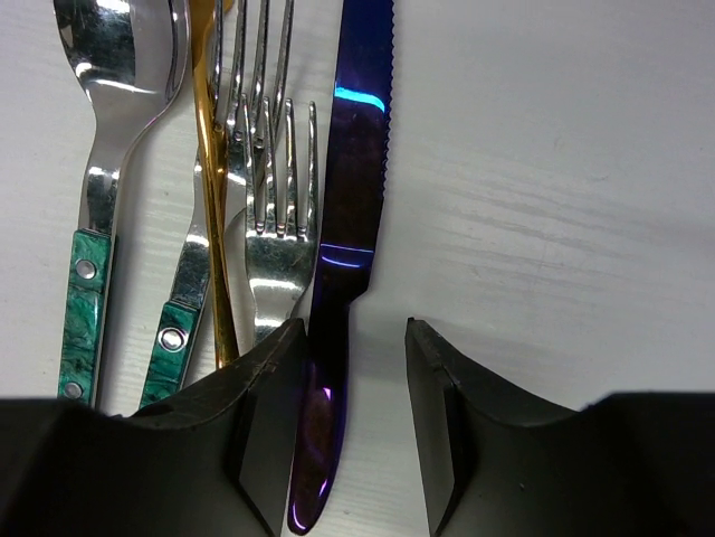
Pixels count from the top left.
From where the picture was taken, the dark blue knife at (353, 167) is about 14.0 cm away.
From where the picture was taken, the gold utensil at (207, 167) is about 13.8 cm away.
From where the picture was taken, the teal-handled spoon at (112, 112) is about 13.3 cm away.
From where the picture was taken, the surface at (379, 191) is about 14.2 cm away.
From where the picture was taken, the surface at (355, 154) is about 13.9 cm away.
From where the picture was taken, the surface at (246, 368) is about 9.8 cm away.
